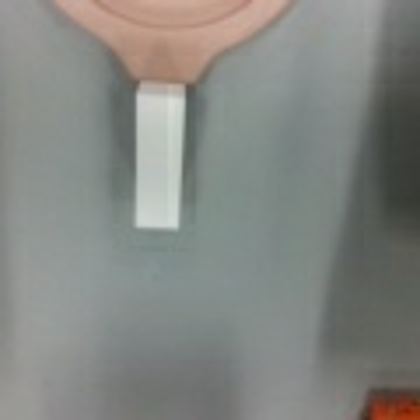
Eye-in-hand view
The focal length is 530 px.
The estimate for the length of the white stub handle at (162, 106) is 6.0cm.
The width of the white stub handle at (162, 106) is 1.7cm.
The estimated depth of the white stub handle at (162, 106) from the camera is 21.0cm.
